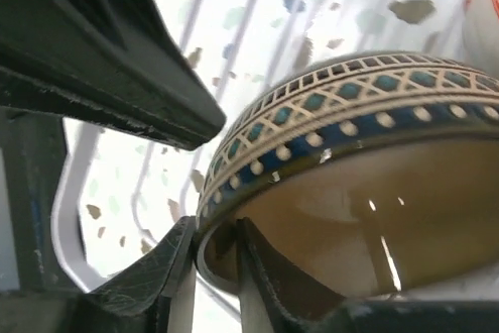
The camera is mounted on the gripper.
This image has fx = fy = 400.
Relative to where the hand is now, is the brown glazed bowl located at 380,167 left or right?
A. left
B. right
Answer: B. right
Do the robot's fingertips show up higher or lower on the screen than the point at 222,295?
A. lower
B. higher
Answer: B. higher
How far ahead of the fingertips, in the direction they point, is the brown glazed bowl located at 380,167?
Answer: 20 millimeters
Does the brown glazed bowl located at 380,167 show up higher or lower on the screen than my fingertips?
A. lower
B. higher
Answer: B. higher
